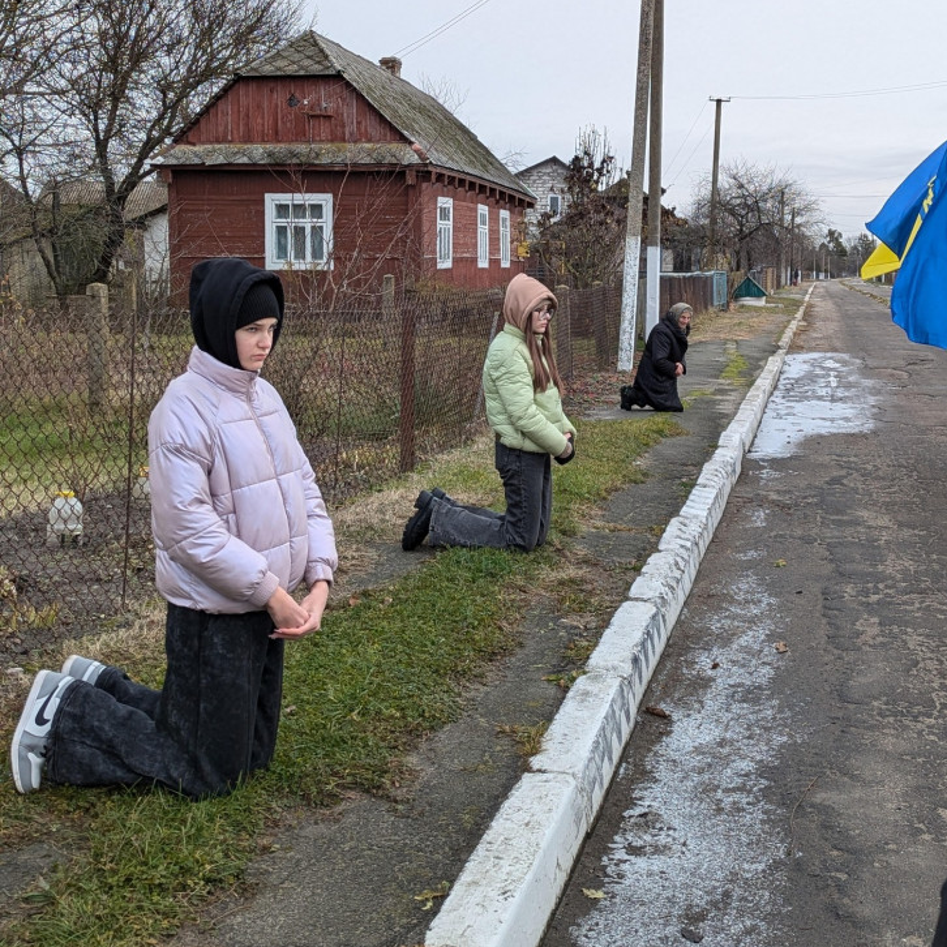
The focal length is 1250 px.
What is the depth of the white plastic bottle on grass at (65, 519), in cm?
684.8
